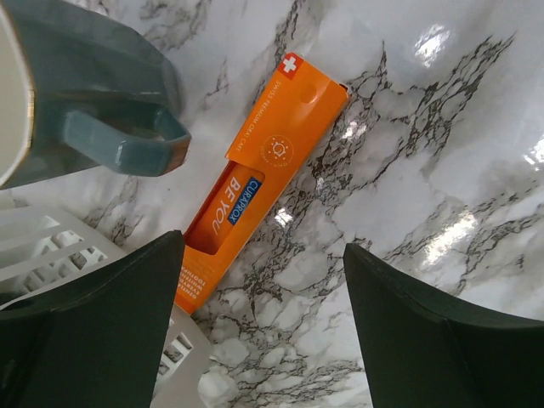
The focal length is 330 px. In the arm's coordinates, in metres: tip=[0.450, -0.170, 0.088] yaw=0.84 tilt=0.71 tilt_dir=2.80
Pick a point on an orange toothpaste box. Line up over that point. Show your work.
Orange toothpaste box: pixel (301, 101)
Going straight down, the gripper lands at: (297, 215)
Error right in the picture ≈ 0.011 m
Error up in the picture ≈ 0.065 m
Picture right, in the arm's axes = (cos(yaw), sin(yaw)) = (cos(0.84), sin(0.84)) = (0.667, 0.745)
Picture up, in the arm's axes = (-sin(yaw), cos(yaw)) = (-0.745, 0.667)
Move = error right × picture right + error up × picture up = 0.011 × (0.667, 0.745) + 0.065 × (-0.745, 0.667) = (-0.041, 0.052) m
Target = tip + move = (0.450, -0.170) + (-0.041, 0.052) = (0.409, -0.118) m
Length of the move = √((-0.041)² + 0.052²) = 0.066 m
Already lined up (within 0.02 m)? 0.066 ≥ 0.02, so no
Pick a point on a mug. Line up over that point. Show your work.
Mug: pixel (91, 98)
Going straight down, the gripper lands at: (297, 215)
Error right in the picture ≈ -0.058 m
Error up in the picture ≈ 0.065 m
Picture right, in the arm's axes = (cos(yaw), sin(yaw)) = (cos(0.84), sin(0.84)) = (0.667, 0.745)
Picture up, in the arm's axes = (-sin(yaw), cos(yaw)) = (-0.745, 0.667)
Move = error right × picture right + error up × picture up = -0.058 × (0.667, 0.745) + 0.065 × (-0.745, 0.667) = (-0.087, 0.000) m
Target = tip + move = (0.450, -0.170) + (-0.087, 0.000) = (0.363, -0.170) m
Length of the move = √((-0.087)² + 0.000²) = 0.087 m
Already lined up (within 0.02 m)? 0.087 ≥ 0.02, so no
